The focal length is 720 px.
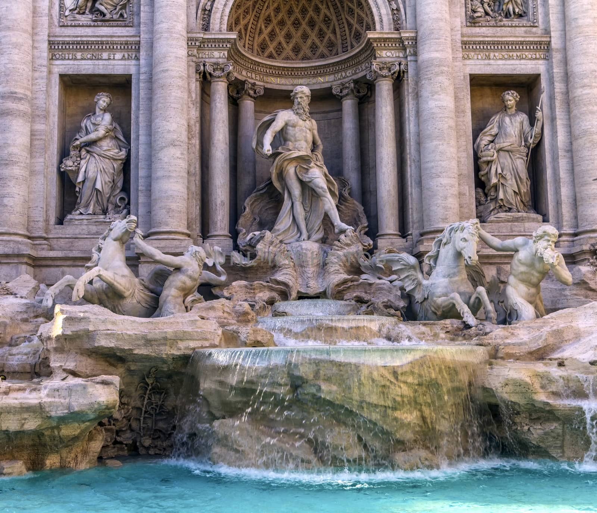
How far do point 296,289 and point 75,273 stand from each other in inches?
179

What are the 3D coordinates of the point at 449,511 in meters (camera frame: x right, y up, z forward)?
(1.32, -2.23, 6.26)

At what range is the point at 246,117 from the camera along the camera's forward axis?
54.1ft

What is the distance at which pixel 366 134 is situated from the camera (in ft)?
55.3

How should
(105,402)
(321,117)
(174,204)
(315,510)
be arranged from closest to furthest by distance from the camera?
(315,510), (105,402), (174,204), (321,117)

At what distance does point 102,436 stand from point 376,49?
400 inches

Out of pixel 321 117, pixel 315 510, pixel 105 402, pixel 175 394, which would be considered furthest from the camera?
pixel 321 117

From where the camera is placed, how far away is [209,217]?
49.3 feet

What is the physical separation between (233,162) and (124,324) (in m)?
8.40

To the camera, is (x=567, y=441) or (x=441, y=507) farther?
(x=567, y=441)

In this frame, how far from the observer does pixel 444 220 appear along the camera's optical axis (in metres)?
14.2

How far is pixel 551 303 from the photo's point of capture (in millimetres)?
13586

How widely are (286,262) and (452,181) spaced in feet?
12.6

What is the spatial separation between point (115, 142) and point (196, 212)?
239 cm

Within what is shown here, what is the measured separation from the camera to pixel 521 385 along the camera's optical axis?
8.35m

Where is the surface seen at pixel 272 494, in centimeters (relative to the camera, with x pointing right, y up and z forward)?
(-25, -231, 694)

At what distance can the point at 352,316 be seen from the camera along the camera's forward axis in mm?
10531

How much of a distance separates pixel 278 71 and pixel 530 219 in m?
6.77

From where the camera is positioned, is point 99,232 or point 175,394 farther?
point 99,232

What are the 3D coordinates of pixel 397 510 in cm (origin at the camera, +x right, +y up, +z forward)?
(87, -223, 628)

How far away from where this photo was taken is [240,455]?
26.8 ft

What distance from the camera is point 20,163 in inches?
569

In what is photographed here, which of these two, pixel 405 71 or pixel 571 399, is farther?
pixel 405 71
